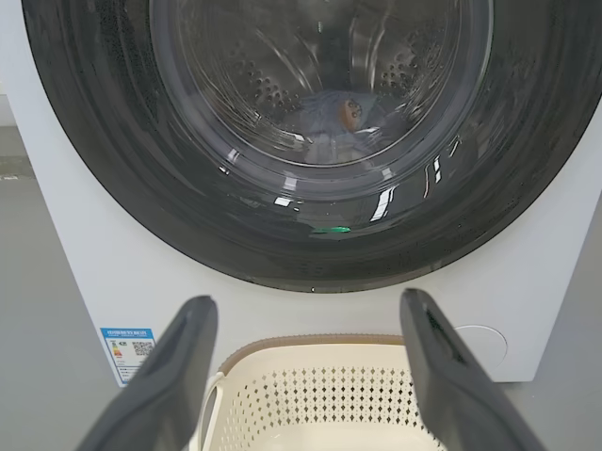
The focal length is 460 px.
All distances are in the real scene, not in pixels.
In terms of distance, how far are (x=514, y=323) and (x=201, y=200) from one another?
1.302 feet

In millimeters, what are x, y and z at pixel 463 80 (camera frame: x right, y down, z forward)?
(144, -128, 399)

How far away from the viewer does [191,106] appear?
442mm

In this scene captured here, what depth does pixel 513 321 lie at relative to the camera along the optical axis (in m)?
0.545

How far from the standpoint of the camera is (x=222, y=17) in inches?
15.99

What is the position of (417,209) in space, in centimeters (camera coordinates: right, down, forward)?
(11.3, -1.5, 44.1)

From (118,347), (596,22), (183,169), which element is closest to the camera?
(596,22)

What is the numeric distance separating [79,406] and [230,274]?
33.7cm

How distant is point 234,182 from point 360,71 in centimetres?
16.4

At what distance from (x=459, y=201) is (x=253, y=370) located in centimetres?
30.4

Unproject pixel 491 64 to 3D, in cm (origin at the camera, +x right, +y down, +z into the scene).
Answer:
(16.1, -13.6, 37.9)

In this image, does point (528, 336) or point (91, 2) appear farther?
point (528, 336)

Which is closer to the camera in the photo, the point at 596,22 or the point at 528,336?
the point at 596,22

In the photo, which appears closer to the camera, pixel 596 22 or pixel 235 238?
pixel 596 22

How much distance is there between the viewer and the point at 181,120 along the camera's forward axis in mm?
442

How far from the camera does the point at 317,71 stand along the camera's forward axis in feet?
1.402

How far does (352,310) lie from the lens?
0.544 meters

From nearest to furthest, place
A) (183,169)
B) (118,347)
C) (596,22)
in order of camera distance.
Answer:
(596,22), (183,169), (118,347)

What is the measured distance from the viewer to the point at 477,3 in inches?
14.32

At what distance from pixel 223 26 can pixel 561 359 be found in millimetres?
639

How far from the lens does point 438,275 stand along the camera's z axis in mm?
514

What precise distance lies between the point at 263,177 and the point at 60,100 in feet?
0.636

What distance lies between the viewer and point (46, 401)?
25.40 inches
